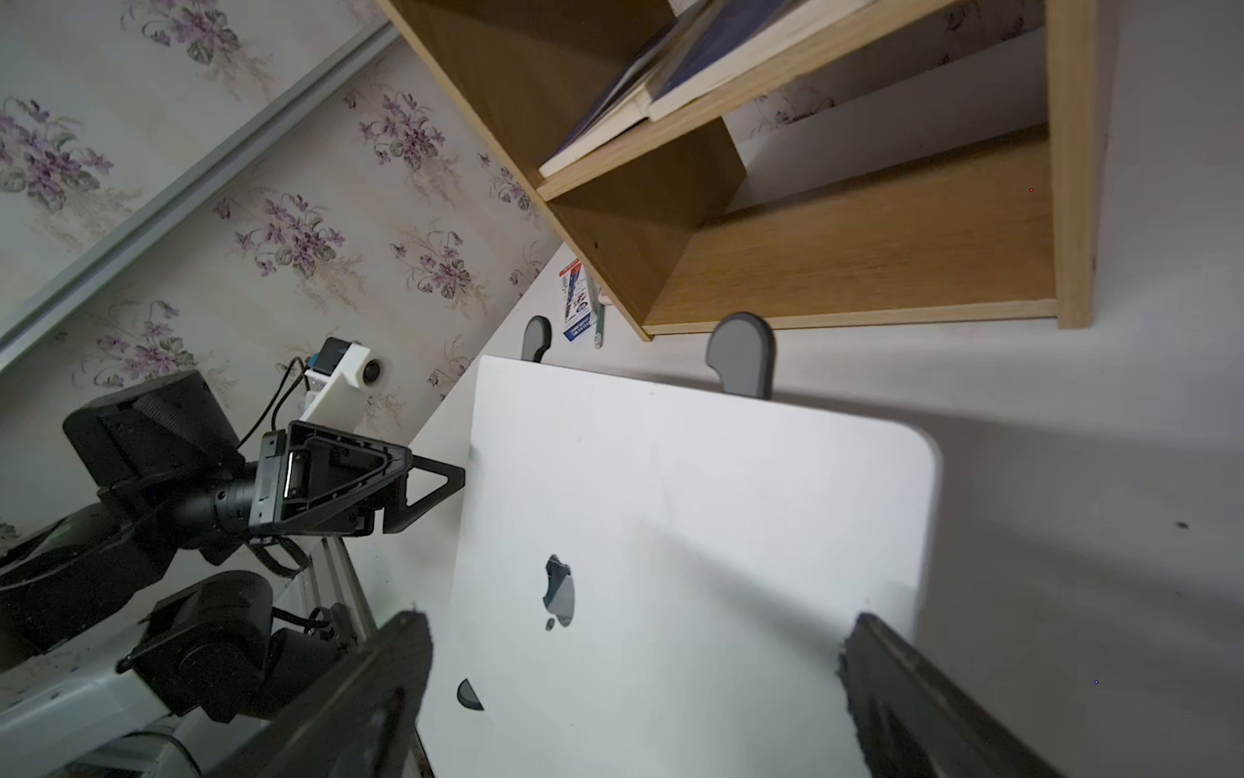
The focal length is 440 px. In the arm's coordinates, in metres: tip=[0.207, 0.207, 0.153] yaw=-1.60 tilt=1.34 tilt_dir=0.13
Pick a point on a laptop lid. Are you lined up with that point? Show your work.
Laptop lid: at (707, 485)
Going straight down, the gripper lands at: (745, 707)
Error right in the image: about 0.009 m (measured in the arm's xy plane; from this camera angle, the point appears left of the landing spot)
Error up in the image: about 0.054 m
Image right, in the arm's axes = (cos(yaw), sin(yaw)) = (cos(-1.60), sin(-1.60)) = (-0.029, -1.000)
Image up, in the arm's axes = (-sin(yaw), cos(yaw)) = (1.000, -0.029)
Move = error right * image right + error up * image up = 0.009 * (-0.029, -1.000) + 0.054 * (1.000, -0.029) = (0.054, -0.011) m
New position = tip + move = (0.207, 0.207) + (0.054, -0.011) = (0.261, 0.196) m
Length of the move = sqrt(0.054^2 + (-0.011)^2) = 0.055 m
Lined up (within 0.02 m)? 0.055 >= 0.02, so no
